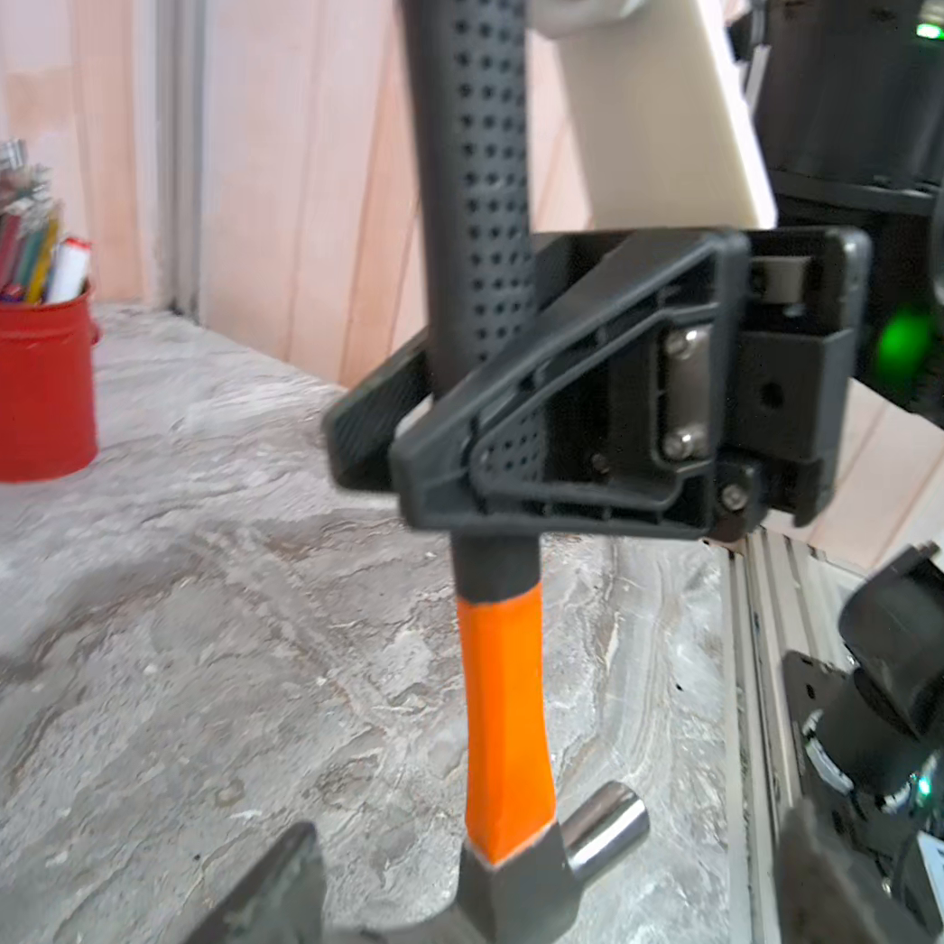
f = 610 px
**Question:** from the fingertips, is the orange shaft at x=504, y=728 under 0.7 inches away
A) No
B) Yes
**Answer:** A)

